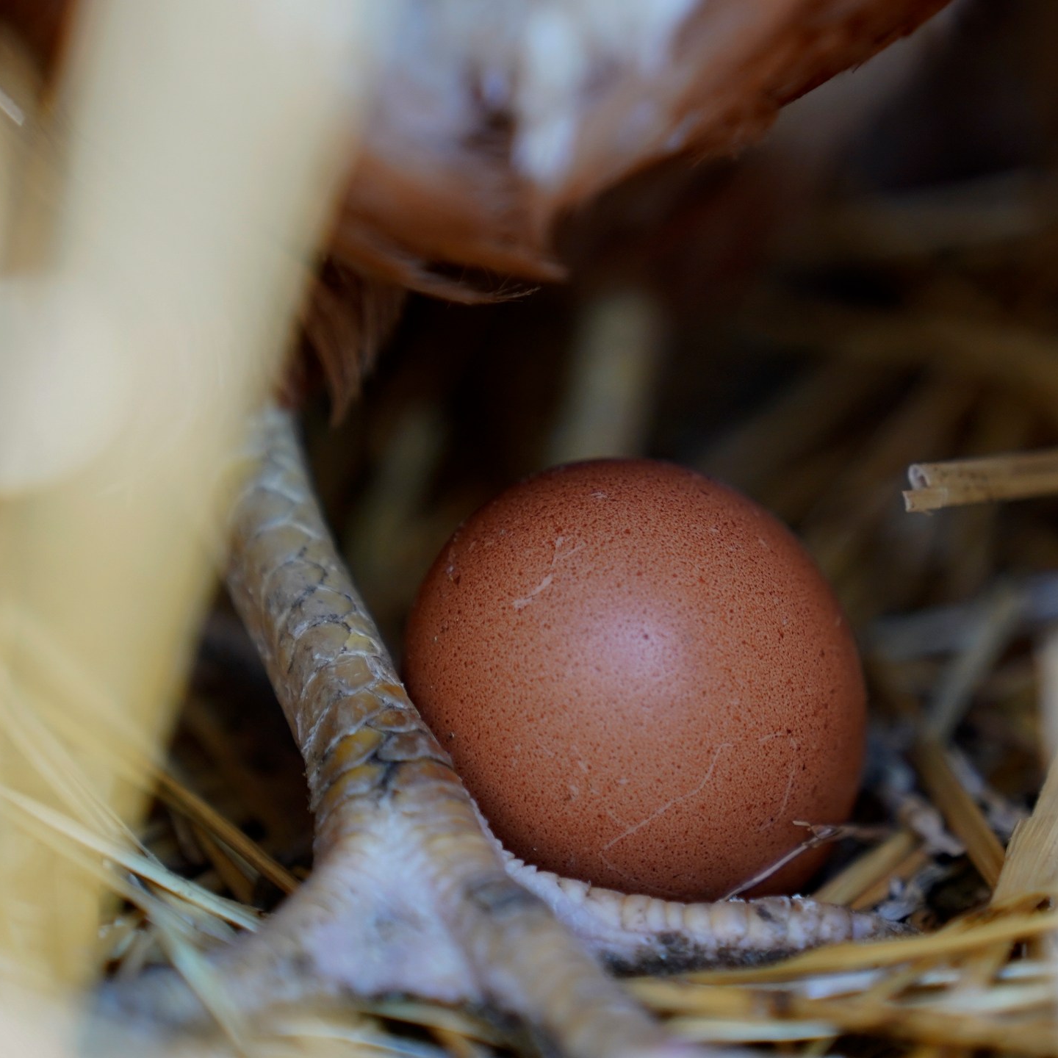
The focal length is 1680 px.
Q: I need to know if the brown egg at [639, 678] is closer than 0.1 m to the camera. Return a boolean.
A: False
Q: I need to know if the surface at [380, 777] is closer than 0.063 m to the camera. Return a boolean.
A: False
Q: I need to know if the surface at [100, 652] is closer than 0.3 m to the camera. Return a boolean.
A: True
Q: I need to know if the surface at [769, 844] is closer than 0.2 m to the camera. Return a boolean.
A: True
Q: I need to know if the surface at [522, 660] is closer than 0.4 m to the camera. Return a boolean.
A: True
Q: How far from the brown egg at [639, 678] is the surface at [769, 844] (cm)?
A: A straight line from the surface at [769, 844] to the brown egg at [639, 678] would be 2 cm long.
